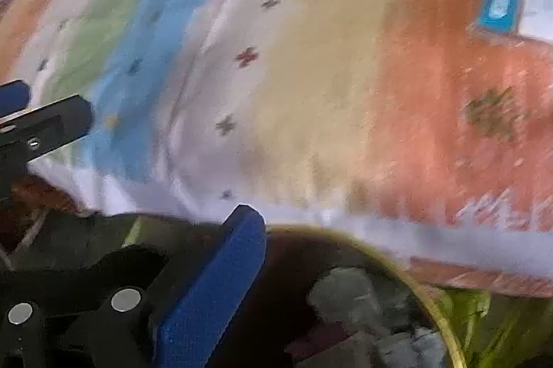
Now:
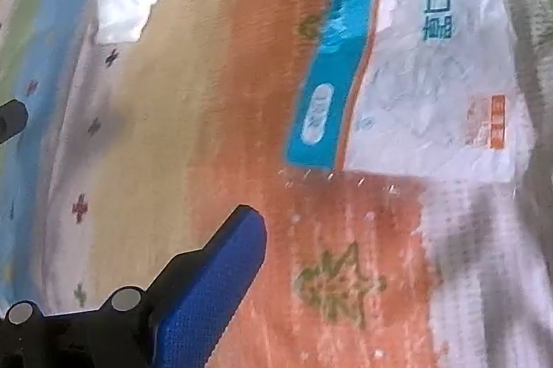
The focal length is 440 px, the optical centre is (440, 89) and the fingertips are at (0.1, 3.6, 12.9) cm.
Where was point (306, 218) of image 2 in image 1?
[477, 69]
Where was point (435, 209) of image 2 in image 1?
out of view
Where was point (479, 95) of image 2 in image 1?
out of view
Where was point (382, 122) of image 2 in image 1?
[541, 15]
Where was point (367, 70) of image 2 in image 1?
out of view
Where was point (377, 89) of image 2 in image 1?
[535, 0]
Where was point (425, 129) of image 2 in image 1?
out of view
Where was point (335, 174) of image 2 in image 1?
[505, 42]
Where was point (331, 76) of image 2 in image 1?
out of view
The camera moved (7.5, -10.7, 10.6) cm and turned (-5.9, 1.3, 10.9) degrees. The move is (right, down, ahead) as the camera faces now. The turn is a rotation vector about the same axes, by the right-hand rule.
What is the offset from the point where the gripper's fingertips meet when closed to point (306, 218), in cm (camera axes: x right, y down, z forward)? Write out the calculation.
In image 1: (477, 69)
Lens distortion: significant, but it mostly cancels in the depth
Without the rotation = (477, 69) rotated by (5.9, -1.3, -10.9) degrees = (459, 18)
Disparity in y = 18 - 218 = -200 px
Pixels from centre = 18 - 89 = -71 px
Depth = (focal length × move down - pixels from centre × move ahead) / disparity = (440 × (-10.7) - (-71) × 10.6) / (-200) = (-4708 - (-752.6)) / (-200) = -3955.4 / (-200) = 19.8 cm
Right of the camera ≈ -6.4 cm
Down from the camera ≈ 6.2 cm
Offset = (right, down, depth) - fingertips = (-6.4, 6.2, 19.8) - (0.1, 3.6, 12.9) = (-6.5, 2.6, 6.9) cm
Between the fingers? no
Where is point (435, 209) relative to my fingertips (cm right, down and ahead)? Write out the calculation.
In image 1: out of view, so can't triangulate
Estimated depth ≈ 18.7 cm
Right of the camera = (x - centre x) × depth / focal length = (435 - 440) × 18.7 / 440 = -0.2 cm
Down from the camera = (y - centre y) × depth / focal length = (209 - 89) × 18.7 / 440 = 5.1 cm
Offset = (right, down, depth) - fingertips = (-0.2, 5.1, 18.7) - (0.1, 3.6, 12.9) = (-0.3, 1.5, 5.8) cm
Between the fingers? no
